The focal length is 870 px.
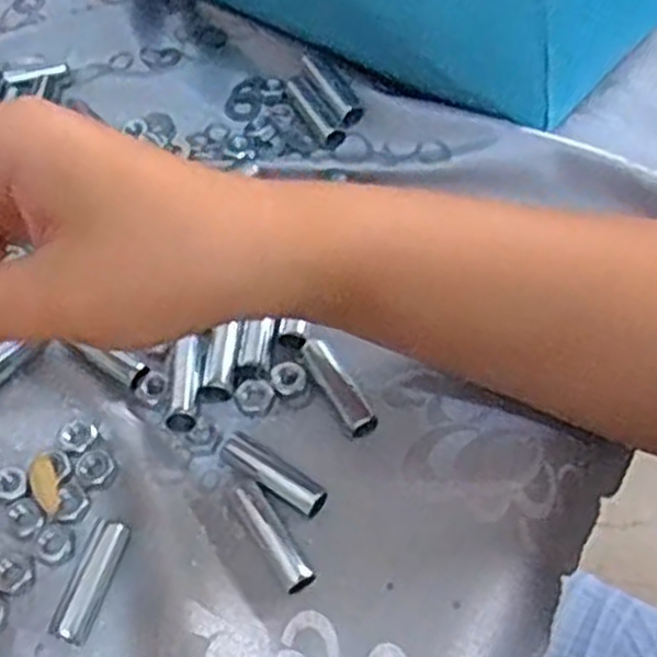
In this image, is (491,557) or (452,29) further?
(452,29)

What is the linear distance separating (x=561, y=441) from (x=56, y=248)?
7.21 inches

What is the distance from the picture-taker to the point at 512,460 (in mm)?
303

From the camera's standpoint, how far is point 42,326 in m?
0.23

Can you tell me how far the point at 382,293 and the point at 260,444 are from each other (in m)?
0.08

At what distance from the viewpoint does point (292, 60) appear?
1.344 ft

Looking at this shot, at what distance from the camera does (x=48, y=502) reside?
0.945ft

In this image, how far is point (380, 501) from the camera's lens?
0.30 m

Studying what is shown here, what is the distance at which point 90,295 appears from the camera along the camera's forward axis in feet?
0.74

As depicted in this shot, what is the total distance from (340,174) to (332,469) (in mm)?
133

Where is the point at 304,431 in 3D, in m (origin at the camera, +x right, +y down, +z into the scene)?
(-0.009, 0.037, 0.310)

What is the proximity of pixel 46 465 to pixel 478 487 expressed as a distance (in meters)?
0.15

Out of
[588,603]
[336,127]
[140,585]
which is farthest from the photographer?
[588,603]

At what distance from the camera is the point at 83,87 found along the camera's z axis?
41.3 centimetres

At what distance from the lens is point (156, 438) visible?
12.05 inches

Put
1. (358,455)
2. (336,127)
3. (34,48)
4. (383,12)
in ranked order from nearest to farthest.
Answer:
(358,455) → (383,12) → (336,127) → (34,48)

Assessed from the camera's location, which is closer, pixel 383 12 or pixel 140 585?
pixel 140 585

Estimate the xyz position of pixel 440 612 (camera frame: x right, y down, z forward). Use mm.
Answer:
(35, 89, 273)

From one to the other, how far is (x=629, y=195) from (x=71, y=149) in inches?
9.11

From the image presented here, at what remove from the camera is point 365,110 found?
0.39 meters

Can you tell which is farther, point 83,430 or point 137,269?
point 83,430

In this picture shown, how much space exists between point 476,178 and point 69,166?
19.5 cm

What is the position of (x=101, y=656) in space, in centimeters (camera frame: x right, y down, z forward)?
(-7.1, 10.2, 26.4)
